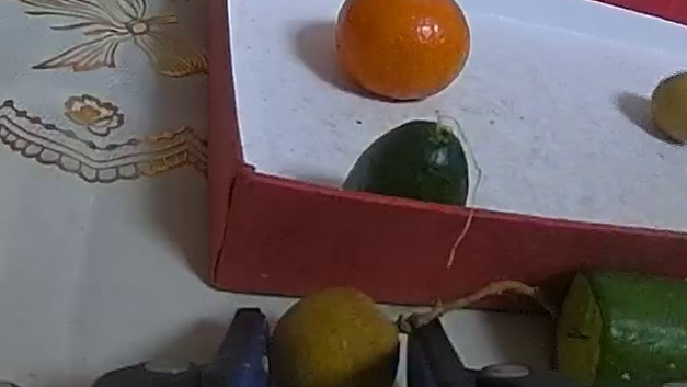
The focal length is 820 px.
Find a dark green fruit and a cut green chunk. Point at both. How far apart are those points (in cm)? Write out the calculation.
Dark green fruit: at (411, 162), depth ≈ 18.2 cm
Cut green chunk: at (641, 343), depth ≈ 16.6 cm
Difference in the image plane ≈ 6.3 cm
Depth difference = 18.2 − 16.6 = 1.6 cm
Distance = √(difference in the image plane² + depth difference²) = √(6.3² + 1.6²) = 6.5 cm
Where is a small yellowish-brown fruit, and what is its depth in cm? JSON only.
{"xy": [334, 352], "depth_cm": 14.0}
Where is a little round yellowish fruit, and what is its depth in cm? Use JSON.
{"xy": [685, 107], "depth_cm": 29.4}
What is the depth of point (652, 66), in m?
0.360
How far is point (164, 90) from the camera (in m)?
0.243
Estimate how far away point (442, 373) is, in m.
0.117
